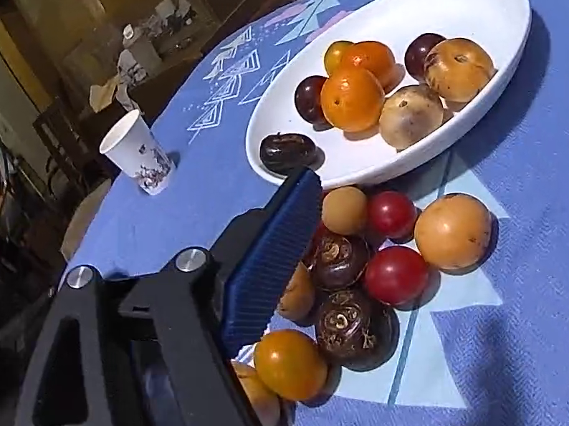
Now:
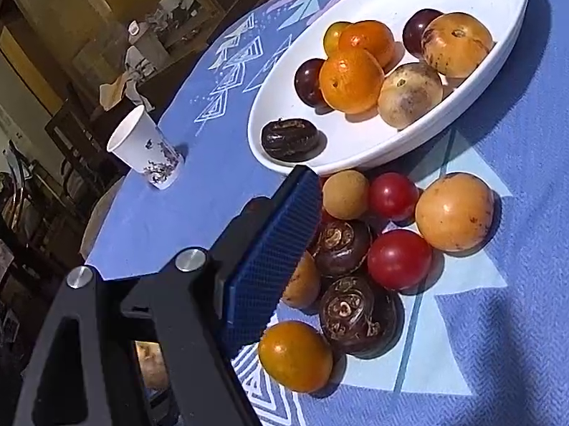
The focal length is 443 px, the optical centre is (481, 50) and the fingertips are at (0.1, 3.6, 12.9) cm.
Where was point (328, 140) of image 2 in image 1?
[326, 157]
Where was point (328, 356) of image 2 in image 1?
[323, 366]
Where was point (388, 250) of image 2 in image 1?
[385, 265]
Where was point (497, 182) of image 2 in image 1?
[495, 204]
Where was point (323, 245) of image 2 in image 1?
[320, 258]
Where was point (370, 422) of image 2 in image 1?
out of view
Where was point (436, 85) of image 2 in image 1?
[437, 108]
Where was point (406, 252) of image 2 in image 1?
[403, 268]
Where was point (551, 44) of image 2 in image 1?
[550, 72]
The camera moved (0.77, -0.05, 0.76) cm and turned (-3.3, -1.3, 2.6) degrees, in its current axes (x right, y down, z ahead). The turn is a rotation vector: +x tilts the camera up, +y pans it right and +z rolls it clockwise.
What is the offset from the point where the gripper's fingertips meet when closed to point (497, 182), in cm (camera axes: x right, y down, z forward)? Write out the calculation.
Same point in image 1: (495, 204)
Lens distortion: small
With the camera's turn undone = (495, 204) rotated by (3.3, 1.3, -2.6) degrees = (511, 175)
Disparity in x = 511 − 497 = 14 px
Pixels from centre = 511 − 481 = 30 px
Depth = (focal length × move right − pixels from centre × move ahead) / disparity = (443 × 0.77 − 30 × 0.76) / 14 = (341.11 − 22.8) / 14 = 318.31 / 14 = 22.7 cm
Right of the camera ≈ 0.9 cm
Down from the camera ≈ 7.0 cm
From the fingertips = (right, down, depth) − fingertips = (0.9, 7.0, 22.7) − (0.1, 3.6, 12.9) = (0.8, 3.4, 9.8) cm
Between the fingers? no
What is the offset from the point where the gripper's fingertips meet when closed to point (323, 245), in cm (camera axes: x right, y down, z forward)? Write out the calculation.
Same point in image 1: (320, 258)
Lens distortion: significant, but it mostly cancels in the depth
With the camera's turn undone = (320, 258) rotated by (3.3, 1.3, -2.6) degrees = (344, 233)
Disparity in x = 344 − 323 = 21 px
Pixels from centre = 344 − 481 = -137 px
Depth = (focal length × move right − pixels from centre × move ahead) / disparity = (443 × 0.77 − (-137) × 0.76) / 21 = (341.11 − (-104.12)) / 21 = 445.23 / 21 = 21.2 cm
Right of the camera ≈ -8.5 cm
Down from the camera ≈ 10.5 cm
From the fingertips = (right, down, depth) − fingertips = (-8.5, 10.5, 21.2) − (0.1, 3.6, 12.9) = (-8.6, 6.9, 8.3) cm
Between the fingers? no
